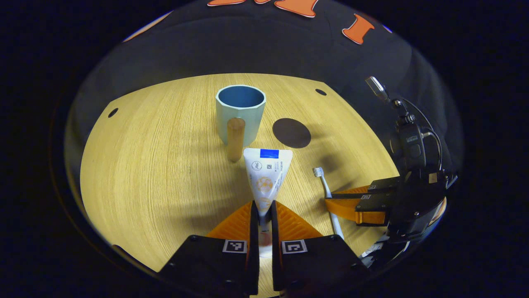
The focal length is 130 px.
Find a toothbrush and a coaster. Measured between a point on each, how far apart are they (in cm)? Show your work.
Toothbrush: pixel (326, 190), depth ~ 23.5 cm
Coaster: pixel (291, 133), depth ~ 31.4 cm
Difference in the image plane ~ 15.2 cm
Depth difference = 31.4 - 23.5 = 7.9 cm
Straight-line distance = sqrt(difference in the image plane**2 + depth difference**2) = sqrt(15.2**2 + 7.9**2) = 17.1 cm
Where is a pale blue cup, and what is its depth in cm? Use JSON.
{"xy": [240, 109], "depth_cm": 17.3}
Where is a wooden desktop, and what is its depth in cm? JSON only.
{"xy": [157, 165], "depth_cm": 19.9}
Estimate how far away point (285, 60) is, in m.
0.451
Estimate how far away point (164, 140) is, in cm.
23.4
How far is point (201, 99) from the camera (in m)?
0.332
